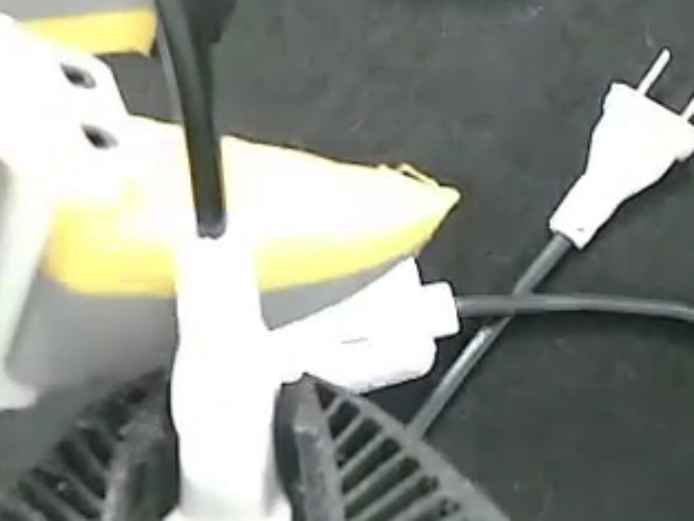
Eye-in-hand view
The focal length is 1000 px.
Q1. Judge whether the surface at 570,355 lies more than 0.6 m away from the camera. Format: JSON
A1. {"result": false}

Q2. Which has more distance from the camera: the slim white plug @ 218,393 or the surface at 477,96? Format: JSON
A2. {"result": "surface at 477,96"}

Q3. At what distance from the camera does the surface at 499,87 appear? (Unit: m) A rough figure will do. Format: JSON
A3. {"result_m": 0.27}

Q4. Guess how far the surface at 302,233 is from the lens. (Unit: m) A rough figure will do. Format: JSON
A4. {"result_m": 0.13}

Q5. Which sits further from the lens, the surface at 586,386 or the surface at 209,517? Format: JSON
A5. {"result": "surface at 586,386"}

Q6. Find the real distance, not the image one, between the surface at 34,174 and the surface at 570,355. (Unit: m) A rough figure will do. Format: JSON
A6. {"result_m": 0.18}

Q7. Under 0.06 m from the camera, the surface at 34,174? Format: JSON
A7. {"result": false}

